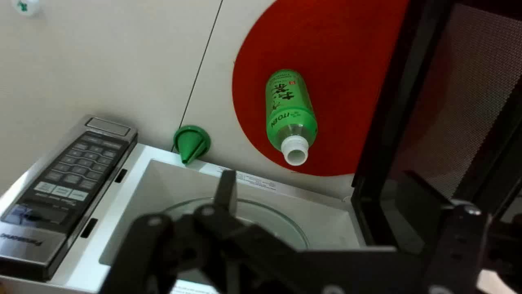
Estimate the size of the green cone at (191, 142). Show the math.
Real size ≈ 6.2 cm
Edge pixels: (181, 127), (200, 156)
Size in the image = sqrt((200 - 181)^2 + (156 - 127)^2) = 35 px
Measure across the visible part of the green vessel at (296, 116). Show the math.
Real size ≈ 6.2 cm
Edge pixels: (267, 118), (315, 116)
Size in the image = sqrt((315 - 267)^2 + (118 - 116)^2) = 48 px
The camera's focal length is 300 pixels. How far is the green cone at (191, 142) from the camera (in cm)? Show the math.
Depth = focal length * real size / size in the image = 300 * 6.2 / 35 = 53.1 cm
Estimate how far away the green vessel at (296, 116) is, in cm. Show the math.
Depth = focal length * real size / size in the image = 300 * 6.2 / 48 = 38.8 cm
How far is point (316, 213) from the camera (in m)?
0.611
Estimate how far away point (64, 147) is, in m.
0.442
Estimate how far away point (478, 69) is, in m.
0.376
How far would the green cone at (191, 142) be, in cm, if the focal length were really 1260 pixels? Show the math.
Depth = focal length * real size / size in the image = 1260 * 6.2 / 35 = 223.2 cm
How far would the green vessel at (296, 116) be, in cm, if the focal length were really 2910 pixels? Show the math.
Depth = focal length * real size / size in the image = 2910 * 6.2 / 48 = 375.9 cm
